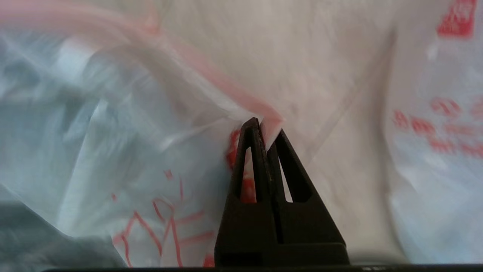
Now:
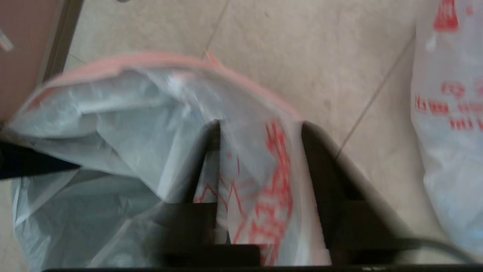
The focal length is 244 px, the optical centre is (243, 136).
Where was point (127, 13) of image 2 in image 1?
out of view
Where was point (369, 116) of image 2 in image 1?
[338, 126]
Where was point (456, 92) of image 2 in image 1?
[448, 111]
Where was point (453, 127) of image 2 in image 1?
[433, 149]
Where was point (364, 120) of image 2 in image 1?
[333, 131]
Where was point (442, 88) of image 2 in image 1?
[431, 105]
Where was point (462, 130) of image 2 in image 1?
[443, 152]
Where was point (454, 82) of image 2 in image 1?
[447, 99]
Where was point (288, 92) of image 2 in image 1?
[250, 92]
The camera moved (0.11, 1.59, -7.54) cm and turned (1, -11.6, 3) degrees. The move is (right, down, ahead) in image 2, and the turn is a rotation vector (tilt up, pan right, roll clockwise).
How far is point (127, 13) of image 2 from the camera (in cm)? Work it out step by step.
Same point in image 1: out of view, so can't triangulate
Depth ≈ 49.1 cm
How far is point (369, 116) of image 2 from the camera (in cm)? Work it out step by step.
Same point in image 1: (338, 126)
Lens distortion: small
Without the rotation = (338, 126) rotated by (-1, 11.6, -3) degrees = (400, 123)
Shift in x = 400 - 369 = 31 px
Pixels from centre = 400 - 243 = 157 px
Depth = (focal length · move right - pixels from centre · move ahead) / shift = (244 · 0.11 - 157 · (-7.54)) / 31 = (26.84 - (-1183.78)) / 31 = 1210.62 / 31 = 39.1 cm
